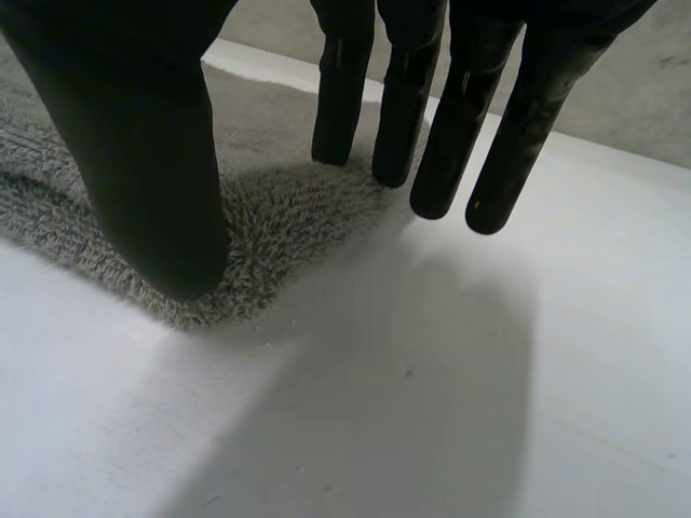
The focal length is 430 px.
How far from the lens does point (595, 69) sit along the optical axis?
525mm

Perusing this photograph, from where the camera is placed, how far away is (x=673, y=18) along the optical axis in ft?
1.562

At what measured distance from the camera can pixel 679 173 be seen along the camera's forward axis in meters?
0.510

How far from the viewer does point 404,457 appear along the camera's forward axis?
0.733 feet

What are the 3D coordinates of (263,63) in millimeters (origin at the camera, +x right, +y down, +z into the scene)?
(-115, -285, 626)

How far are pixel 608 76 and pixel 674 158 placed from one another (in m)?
0.131

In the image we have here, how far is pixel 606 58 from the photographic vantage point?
51.5 cm

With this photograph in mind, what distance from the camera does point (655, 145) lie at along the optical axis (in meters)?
0.528

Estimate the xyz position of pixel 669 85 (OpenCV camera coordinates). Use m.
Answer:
(0.389, -0.201, 0.500)

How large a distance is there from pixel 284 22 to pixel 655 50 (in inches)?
20.10

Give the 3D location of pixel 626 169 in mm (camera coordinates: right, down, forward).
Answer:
(336, -101, 496)

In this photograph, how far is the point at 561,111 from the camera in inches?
21.93

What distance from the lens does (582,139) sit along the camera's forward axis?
553 millimetres

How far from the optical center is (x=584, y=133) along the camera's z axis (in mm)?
555
